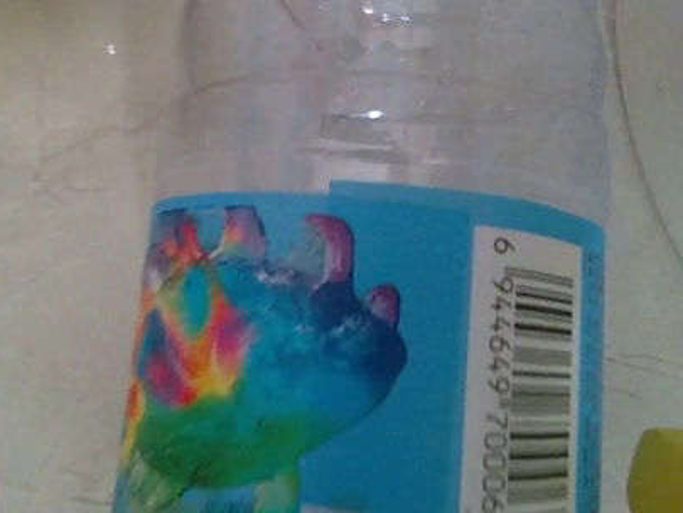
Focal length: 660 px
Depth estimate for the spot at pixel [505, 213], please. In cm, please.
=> about 7.8 cm
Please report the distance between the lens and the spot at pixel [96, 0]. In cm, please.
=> about 14.9 cm
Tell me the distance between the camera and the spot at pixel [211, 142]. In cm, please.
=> about 8.6 cm
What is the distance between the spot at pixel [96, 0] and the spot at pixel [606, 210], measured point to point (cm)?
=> about 12.5 cm
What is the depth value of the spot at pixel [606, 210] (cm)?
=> about 14.6 cm
